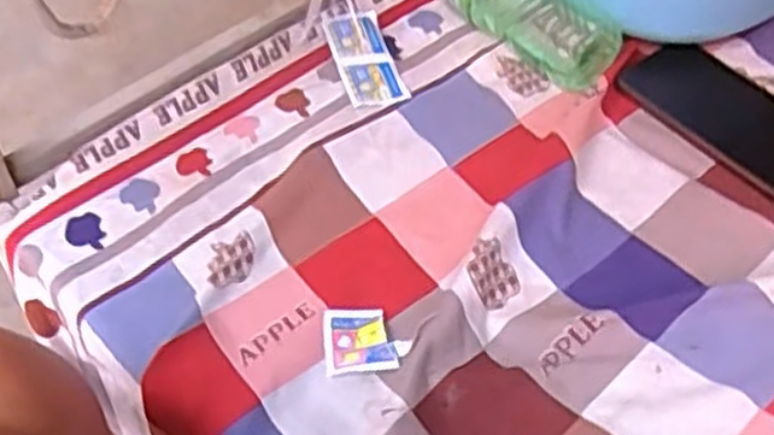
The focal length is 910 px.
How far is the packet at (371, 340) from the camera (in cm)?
59.1
